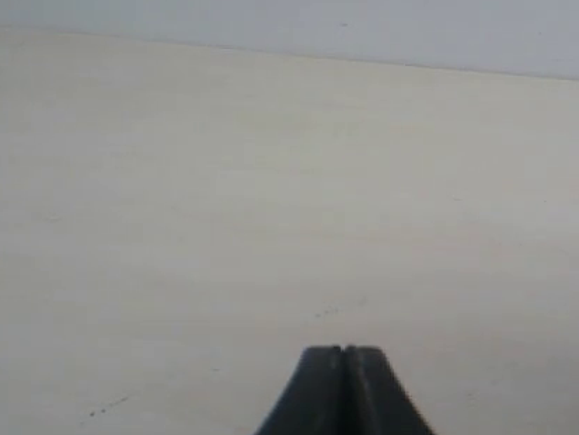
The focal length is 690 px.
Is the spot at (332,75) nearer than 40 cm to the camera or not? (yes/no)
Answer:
No.
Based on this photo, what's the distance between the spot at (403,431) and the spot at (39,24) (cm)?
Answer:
My estimate is 67 cm.
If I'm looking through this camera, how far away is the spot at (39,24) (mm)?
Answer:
I'd say 670 mm.
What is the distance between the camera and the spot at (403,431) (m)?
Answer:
Looks like 0.09 m.
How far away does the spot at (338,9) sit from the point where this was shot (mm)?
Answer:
It's roughly 626 mm from the lens.
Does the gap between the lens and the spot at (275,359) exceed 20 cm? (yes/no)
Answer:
Yes.
